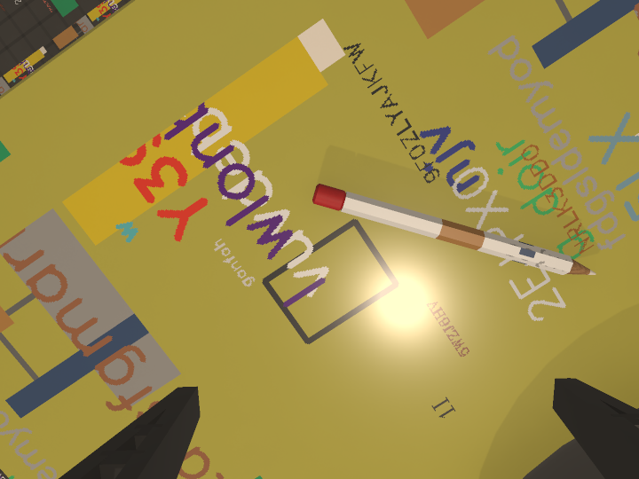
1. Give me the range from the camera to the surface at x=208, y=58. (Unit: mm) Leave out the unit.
199
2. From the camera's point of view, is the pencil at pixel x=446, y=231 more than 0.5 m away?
no
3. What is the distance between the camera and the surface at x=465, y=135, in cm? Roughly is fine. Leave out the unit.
21
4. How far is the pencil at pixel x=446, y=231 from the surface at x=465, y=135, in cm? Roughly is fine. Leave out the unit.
4
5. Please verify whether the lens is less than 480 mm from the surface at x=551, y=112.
yes
